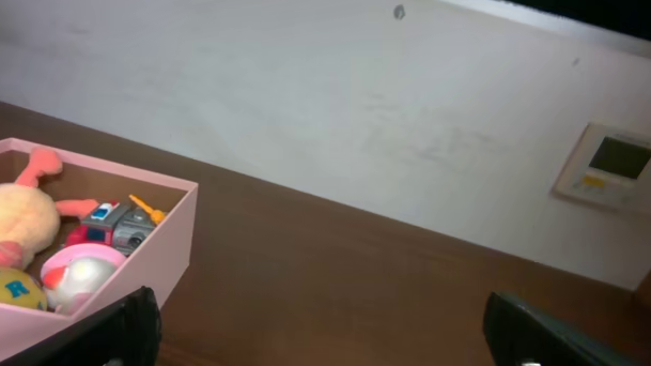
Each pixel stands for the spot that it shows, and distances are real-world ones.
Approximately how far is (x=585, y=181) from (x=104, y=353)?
2.244ft

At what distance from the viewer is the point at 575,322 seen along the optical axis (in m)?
0.50

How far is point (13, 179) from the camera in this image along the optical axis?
348mm

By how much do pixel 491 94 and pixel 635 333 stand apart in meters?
0.42

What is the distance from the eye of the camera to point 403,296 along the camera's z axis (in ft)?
1.46

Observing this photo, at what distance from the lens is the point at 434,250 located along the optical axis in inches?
22.81

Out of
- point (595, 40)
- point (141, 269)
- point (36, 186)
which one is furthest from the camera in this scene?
point (595, 40)

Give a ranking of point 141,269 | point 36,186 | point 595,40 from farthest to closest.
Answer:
1. point 595,40
2. point 36,186
3. point 141,269

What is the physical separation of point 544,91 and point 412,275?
0.35m

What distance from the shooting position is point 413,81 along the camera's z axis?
559 mm

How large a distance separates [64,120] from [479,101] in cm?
76.5

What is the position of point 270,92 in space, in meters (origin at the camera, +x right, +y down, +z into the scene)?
(-0.094, -0.157, 0.599)

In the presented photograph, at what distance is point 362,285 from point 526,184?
1.174ft

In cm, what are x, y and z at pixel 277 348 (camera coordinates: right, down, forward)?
(-4.5, 15.5, 32.6)

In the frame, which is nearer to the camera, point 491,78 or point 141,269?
point 141,269

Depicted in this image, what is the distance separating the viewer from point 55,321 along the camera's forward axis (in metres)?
0.18

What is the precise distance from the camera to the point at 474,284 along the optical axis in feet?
1.70

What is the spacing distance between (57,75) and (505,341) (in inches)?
32.08

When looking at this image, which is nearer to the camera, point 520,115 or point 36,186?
point 36,186

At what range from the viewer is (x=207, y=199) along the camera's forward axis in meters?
0.54

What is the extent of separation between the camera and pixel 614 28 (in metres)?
0.51

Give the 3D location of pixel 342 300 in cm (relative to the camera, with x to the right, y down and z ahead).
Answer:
(2.0, 13.8, 40.9)

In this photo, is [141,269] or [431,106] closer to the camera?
[141,269]
